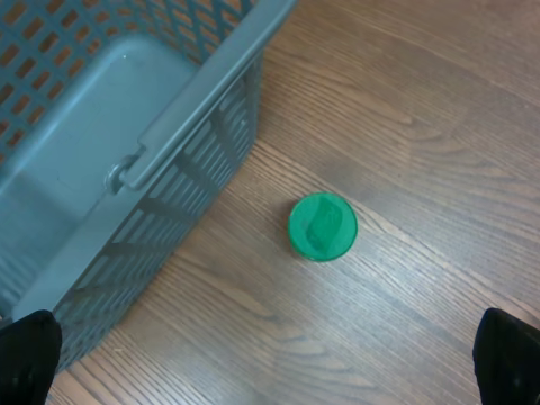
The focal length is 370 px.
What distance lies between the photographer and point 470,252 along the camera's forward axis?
1.368ft

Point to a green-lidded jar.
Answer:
[323,226]

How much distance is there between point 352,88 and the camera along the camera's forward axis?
460mm

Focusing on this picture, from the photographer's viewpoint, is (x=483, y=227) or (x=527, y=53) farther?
(x=527, y=53)

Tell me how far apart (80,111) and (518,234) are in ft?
1.74

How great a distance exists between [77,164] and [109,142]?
0.05 meters

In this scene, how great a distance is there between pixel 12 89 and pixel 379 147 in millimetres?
413

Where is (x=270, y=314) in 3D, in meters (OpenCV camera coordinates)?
(0.000, 0.128, 0.418)

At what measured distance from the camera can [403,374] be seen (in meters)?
0.40

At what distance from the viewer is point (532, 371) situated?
76mm

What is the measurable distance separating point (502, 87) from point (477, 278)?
0.762 ft

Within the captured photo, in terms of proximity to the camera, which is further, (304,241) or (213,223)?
(213,223)

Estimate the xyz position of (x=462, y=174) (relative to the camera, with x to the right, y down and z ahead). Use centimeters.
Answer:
(22.5, -3.2, 43.3)

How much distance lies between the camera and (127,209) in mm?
186

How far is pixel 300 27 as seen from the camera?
47.9cm

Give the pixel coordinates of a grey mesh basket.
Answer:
(63,169)

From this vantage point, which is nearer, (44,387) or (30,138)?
(44,387)

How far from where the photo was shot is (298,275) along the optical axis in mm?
424

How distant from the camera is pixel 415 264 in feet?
1.37
